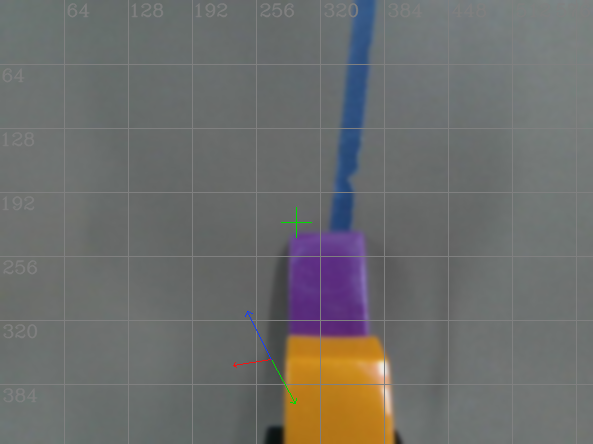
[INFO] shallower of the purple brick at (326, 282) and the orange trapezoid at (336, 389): the orange trapezoid
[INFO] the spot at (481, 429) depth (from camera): 196 mm
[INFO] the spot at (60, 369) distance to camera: 213 mm
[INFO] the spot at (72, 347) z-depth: 212 mm
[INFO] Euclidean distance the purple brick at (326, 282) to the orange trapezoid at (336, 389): 50 mm
